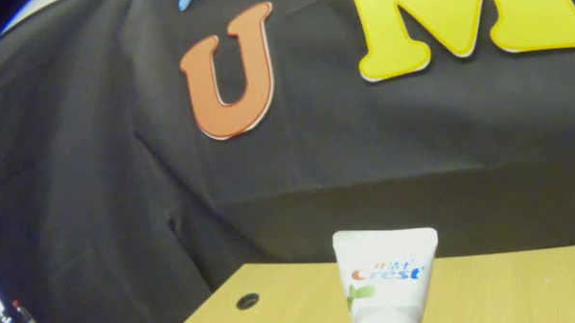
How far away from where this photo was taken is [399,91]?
1.491 feet

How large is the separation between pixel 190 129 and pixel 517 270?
82.5 cm

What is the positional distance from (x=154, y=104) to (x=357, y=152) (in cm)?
68.4

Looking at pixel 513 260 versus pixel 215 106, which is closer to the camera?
pixel 513 260

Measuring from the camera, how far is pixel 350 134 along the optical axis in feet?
1.739

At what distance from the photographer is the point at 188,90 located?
0.784m

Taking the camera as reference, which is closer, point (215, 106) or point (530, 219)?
point (530, 219)

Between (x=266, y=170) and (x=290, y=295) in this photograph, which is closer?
(x=290, y=295)

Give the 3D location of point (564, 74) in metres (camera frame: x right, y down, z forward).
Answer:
(0.340, -0.163, 0.272)

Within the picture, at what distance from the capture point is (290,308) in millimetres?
504

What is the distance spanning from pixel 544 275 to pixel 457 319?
16.2 cm

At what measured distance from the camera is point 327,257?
645 millimetres

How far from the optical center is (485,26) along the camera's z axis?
1.097 ft

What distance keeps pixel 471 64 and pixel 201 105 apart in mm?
613

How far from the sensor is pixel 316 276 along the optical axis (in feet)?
1.909

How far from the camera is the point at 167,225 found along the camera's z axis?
3.019 ft

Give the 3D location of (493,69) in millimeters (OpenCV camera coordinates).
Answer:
(267, -165, 347)
